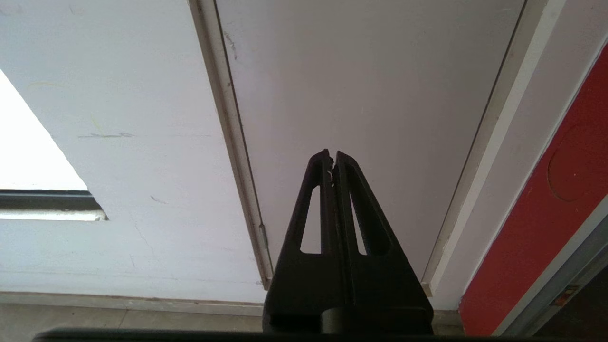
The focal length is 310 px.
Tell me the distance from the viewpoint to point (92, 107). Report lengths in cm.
63.8
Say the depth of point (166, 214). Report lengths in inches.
33.2
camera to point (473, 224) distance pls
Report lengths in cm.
78.3
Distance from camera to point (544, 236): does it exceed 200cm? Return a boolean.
False
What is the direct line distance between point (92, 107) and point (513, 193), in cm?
94.0
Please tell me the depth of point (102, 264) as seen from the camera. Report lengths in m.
1.047
